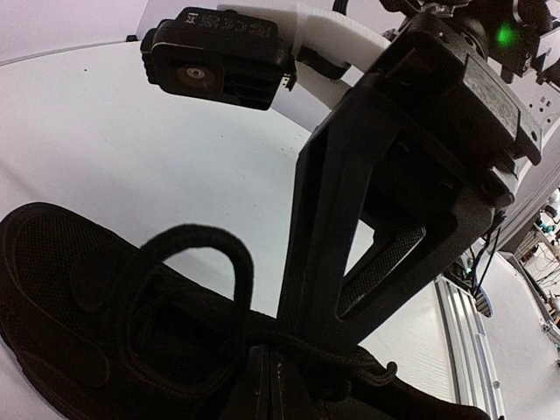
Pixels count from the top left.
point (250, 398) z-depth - 0.062 metres
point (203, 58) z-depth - 0.092 metres
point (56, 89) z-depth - 0.290 metres
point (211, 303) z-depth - 0.115 metres
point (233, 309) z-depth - 0.113 metres
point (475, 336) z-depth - 0.324 metres
